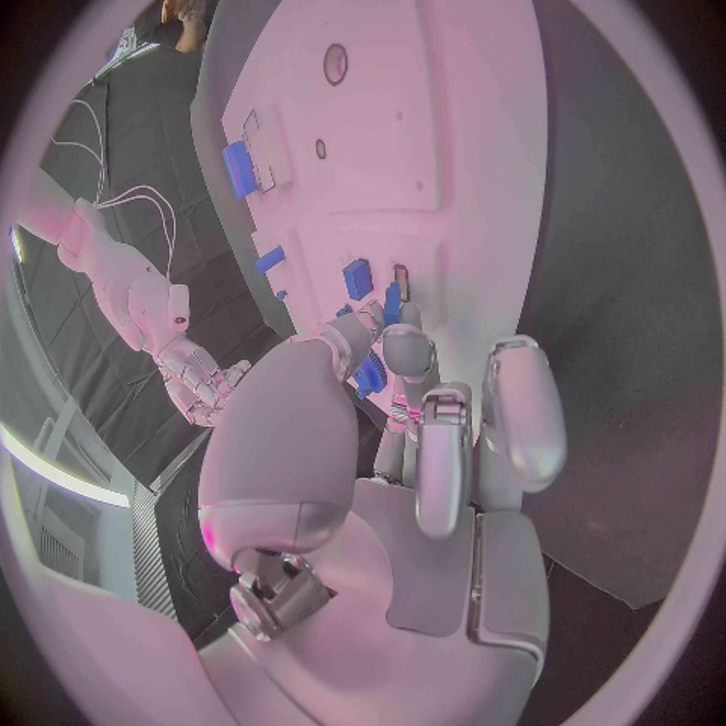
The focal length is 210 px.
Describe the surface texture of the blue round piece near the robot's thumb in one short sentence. It has ridges or teeth around its edge, like a gear.
Is the point at <456, 150> out past 4 cm from the camera? yep
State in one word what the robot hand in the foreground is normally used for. Grasping
What is the true 3D distance from the point at <465, 372> to the small blue peg at <369, 377>? Reply in plain English. It's about 11.1 cm.
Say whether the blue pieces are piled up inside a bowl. No, they aren't in a bowl.
Depth reading at the point at <359, 268>? Reply in plain English. Looks like 14.5 cm.
What's the z-distance of the small blue peg at <369, 377> from the camera? Reply in plain English. About 23.0 cm.
